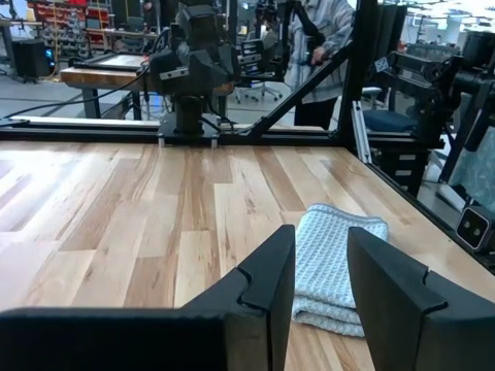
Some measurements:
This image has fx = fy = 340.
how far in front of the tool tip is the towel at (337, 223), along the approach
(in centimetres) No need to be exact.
For the fingertips to be even with the towel at (337, 223), the arm must advance 28 centimetres.
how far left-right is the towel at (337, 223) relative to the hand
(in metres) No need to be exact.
The sideways correction needed to align the end effector with the towel at (337, 223) is 0.04 metres to the right.
